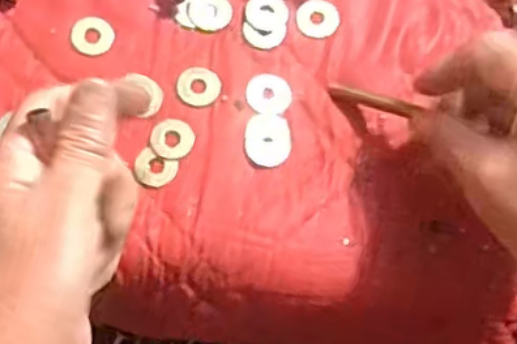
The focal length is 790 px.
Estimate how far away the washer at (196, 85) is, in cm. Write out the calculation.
Edge pixels: (175, 87), (221, 87)
Physical span ~ 2.4 cm
Span in pixels = 221 - 175 = 46 px
Distance from the camera = focal length * physical span / span in pixels = 790 * 2.4 / 46 = 41.2 cm
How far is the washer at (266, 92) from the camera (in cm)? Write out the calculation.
Edge pixels: (245, 94), (292, 94)
Physical span ~ 2.4 cm
Span in pixels = 292 - 245 = 47 px
Distance from the camera = focal length * physical span / span in pixels = 790 * 2.4 / 47 = 40.3 cm
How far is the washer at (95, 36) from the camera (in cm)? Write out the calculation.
Edge pixels: (69, 36), (115, 36)
Physical span ~ 2.4 cm
Span in pixels = 115 - 69 = 46 px
Distance from the camera = focal length * physical span / span in pixels = 790 * 2.4 / 46 = 41.2 cm
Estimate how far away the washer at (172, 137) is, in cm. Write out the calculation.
Edge pixels: (149, 139), (195, 139)
Physical span ~ 2.3 cm
Span in pixels = 195 - 149 = 46 px
Distance from the camera = focal length * physical span / span in pixels = 790 * 2.3 / 46 = 39.5 cm
